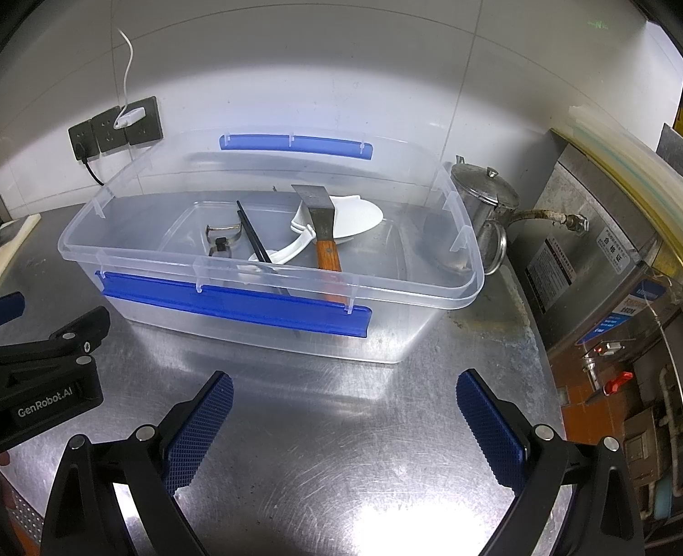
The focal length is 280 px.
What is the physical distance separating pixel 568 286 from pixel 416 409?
0.256 m

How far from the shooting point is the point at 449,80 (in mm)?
266

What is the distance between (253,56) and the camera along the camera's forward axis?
0.842ft

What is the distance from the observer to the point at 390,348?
223mm

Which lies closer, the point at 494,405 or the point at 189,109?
the point at 494,405

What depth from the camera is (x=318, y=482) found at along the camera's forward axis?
0.569 ft

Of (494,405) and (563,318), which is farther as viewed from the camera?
(563,318)

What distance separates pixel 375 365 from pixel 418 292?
0.386ft

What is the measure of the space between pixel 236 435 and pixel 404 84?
1.372ft

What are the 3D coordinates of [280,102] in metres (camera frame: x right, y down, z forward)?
(-0.080, -0.233, 0.308)

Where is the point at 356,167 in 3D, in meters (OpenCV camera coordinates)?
(0.020, -0.147, 0.348)

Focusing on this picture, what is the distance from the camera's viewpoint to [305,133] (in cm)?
34.3

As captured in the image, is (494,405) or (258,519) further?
(258,519)

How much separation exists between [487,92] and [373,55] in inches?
6.12

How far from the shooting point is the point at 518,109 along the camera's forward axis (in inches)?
10.75

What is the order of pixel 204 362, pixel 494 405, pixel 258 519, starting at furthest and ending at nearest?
pixel 204 362
pixel 258 519
pixel 494 405

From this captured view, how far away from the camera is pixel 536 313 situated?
12.97 inches

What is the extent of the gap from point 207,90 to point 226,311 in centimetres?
32.6

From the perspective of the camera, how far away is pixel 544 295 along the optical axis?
31.8 cm

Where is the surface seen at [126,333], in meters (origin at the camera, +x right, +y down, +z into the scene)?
(-0.244, 0.060, 0.240)

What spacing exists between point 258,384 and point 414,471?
0.155 m

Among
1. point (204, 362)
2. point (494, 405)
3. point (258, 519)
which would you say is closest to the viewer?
point (494, 405)

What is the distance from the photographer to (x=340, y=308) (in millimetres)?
175
